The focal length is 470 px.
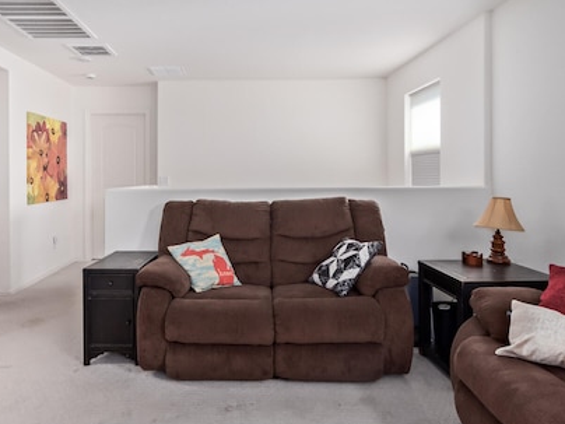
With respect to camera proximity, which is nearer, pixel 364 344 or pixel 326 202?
pixel 364 344

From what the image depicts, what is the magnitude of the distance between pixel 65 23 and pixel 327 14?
2.12 metres

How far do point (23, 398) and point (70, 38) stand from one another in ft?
10.1

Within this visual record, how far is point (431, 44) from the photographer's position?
15.0 feet

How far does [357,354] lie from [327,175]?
144 inches

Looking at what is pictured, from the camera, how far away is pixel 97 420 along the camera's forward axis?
7.78 feet

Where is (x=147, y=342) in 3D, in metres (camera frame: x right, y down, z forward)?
(-0.82, 0.79, 2.86)

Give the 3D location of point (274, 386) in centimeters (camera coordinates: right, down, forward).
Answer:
(-5, 102, 278)

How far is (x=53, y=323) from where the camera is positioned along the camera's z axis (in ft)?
12.7

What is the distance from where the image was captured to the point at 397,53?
493 centimetres

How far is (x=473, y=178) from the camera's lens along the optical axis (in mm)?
3958

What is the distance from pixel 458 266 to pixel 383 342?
76 centimetres

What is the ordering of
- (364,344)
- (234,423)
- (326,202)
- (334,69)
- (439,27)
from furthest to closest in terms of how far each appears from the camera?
(334,69), (439,27), (326,202), (364,344), (234,423)

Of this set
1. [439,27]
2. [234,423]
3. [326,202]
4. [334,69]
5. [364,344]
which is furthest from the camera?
[334,69]

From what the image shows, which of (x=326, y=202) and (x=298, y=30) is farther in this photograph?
(x=298, y=30)

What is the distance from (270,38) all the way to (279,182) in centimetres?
221

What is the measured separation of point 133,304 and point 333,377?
52.6 inches

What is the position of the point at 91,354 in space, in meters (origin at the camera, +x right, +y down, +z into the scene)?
(-1.24, 0.92, 3.06)

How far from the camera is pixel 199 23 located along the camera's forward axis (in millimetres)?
3888

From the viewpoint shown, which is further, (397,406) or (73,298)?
(73,298)

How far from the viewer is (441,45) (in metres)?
4.49

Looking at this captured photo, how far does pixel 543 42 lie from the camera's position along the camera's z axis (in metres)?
3.14

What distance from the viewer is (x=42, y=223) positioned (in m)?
5.47
